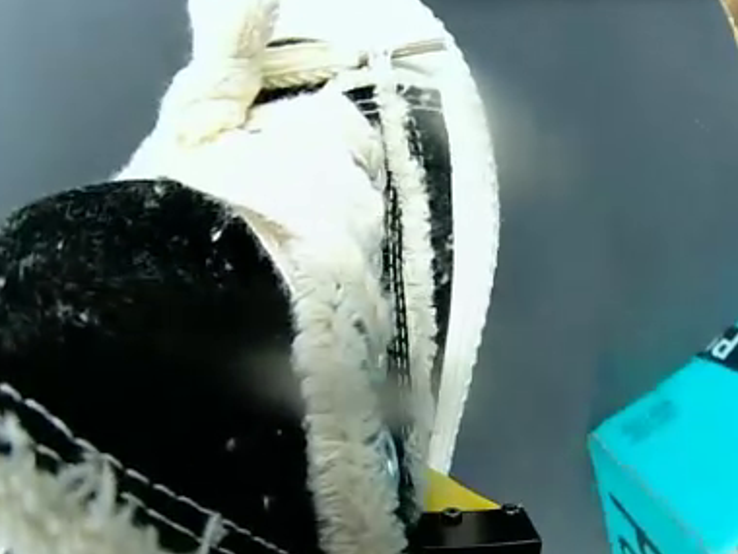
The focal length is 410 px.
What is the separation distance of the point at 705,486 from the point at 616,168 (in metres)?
0.216

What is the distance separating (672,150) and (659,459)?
223 mm

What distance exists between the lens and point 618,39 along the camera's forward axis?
8.53 inches

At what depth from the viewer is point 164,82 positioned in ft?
0.682

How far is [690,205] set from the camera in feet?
0.789

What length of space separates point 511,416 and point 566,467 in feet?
0.258

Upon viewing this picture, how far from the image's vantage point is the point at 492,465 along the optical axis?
266mm

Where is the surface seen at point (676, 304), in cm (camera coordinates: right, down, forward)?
(23.8, 1.5, 25.4)

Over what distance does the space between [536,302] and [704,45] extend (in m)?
0.277

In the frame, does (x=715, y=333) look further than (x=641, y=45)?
Yes

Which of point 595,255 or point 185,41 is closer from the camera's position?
point 185,41

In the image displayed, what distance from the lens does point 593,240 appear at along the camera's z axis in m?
0.241

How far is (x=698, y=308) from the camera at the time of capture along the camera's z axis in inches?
10.08

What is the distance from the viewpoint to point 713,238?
0.247 m

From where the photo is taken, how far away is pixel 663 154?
0.764 ft

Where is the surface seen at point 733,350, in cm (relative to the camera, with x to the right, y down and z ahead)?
(30.1, 5.2, 23.7)

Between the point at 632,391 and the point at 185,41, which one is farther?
the point at 632,391

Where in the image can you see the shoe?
(272, 249)
